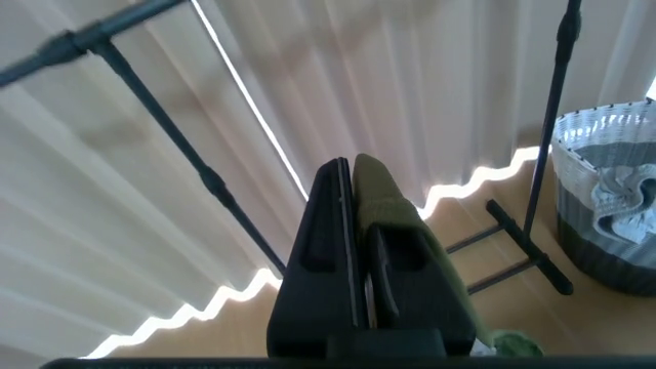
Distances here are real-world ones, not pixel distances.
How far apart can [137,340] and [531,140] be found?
1814mm

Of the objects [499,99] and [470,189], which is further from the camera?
[470,189]

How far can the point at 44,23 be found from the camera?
600 millimetres

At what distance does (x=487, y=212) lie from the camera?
1.303 meters

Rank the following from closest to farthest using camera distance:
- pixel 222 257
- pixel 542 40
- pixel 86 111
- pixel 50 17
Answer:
pixel 50 17
pixel 86 111
pixel 542 40
pixel 222 257

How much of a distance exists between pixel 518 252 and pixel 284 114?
945 mm

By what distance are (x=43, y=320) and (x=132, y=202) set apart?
687 mm

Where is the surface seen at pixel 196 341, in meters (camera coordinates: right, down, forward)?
(-0.523, 0.646, 1.348)

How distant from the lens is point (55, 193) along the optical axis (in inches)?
33.09

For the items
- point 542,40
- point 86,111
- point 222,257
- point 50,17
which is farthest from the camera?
point 222,257

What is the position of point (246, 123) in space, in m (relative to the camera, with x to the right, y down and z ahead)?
(-0.196, -0.149, 0.836)

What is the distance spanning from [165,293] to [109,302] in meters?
0.192

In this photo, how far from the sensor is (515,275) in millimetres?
1129

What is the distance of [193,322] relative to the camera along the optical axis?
1405 mm

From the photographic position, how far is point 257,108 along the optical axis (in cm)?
81.5

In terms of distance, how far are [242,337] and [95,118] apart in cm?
95.3

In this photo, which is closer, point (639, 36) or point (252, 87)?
point (252, 87)

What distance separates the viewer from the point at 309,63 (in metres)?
0.804

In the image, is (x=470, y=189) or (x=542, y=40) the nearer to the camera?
(x=542, y=40)

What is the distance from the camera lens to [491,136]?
47.59 inches

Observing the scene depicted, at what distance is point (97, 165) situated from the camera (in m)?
0.814

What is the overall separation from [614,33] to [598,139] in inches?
15.32

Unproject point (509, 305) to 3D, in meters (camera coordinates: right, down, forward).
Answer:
(0.600, 0.399, 1.076)
